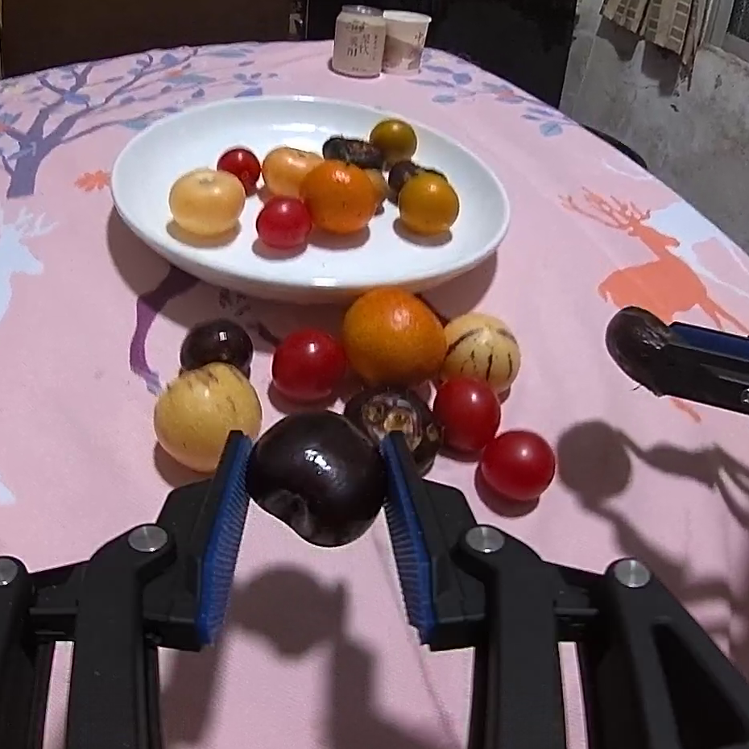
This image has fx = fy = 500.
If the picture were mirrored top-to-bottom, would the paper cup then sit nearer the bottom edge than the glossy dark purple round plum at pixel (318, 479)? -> Yes
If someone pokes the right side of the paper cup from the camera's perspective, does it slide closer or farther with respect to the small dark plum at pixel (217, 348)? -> Closer
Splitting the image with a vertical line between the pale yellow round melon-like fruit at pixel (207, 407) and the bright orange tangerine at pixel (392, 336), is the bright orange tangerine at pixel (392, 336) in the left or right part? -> Right
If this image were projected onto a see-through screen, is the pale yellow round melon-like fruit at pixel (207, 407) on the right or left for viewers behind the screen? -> Right
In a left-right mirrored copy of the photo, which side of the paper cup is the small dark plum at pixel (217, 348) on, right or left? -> Right
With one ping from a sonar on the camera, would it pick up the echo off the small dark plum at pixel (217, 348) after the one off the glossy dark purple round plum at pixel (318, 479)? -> Yes
